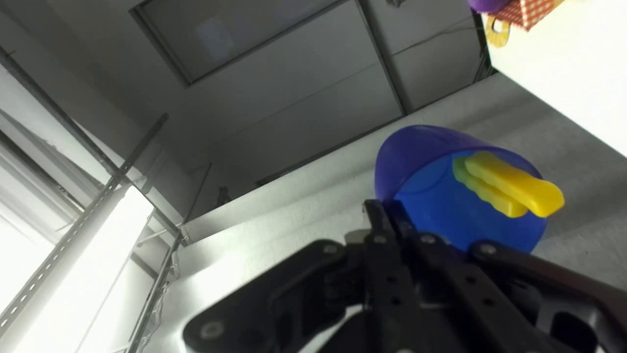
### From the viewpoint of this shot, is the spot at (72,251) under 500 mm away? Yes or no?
no

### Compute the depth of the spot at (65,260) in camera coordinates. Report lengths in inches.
47.1 in or so.

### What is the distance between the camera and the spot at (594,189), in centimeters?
Approximately 108.3 cm.

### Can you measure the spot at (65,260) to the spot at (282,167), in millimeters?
Just about 2319 mm.

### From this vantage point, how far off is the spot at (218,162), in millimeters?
Maybe 3370 mm.

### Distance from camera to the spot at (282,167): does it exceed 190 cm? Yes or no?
yes

